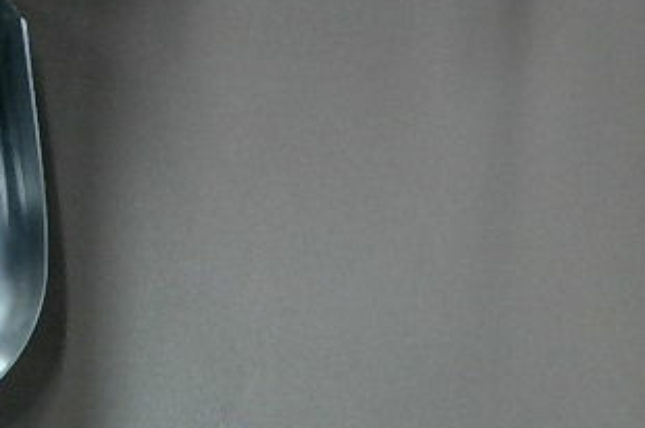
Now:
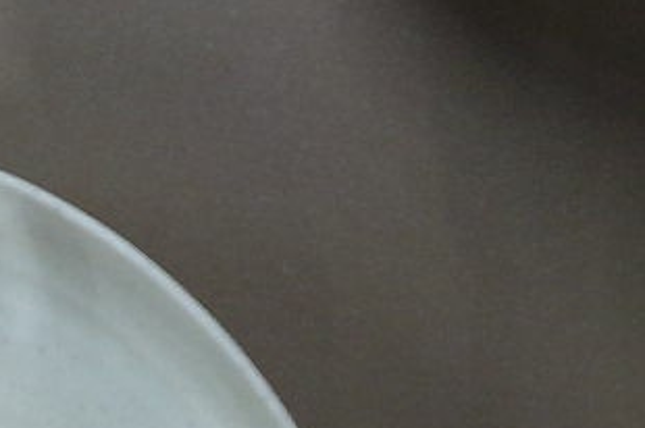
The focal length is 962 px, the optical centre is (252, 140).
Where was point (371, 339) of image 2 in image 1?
out of view
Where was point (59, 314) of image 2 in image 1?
out of view
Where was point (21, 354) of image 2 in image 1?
out of view
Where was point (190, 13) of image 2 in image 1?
out of view
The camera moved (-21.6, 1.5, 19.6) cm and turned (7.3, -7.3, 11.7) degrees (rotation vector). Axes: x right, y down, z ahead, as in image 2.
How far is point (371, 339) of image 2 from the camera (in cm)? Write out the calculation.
Match in image 1: out of view, so can't triangulate
Depth by eye: about 16.9 cm
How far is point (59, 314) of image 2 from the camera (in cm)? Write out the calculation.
Match in image 1: out of view, so can't triangulate
Depth by eye: about 16.5 cm
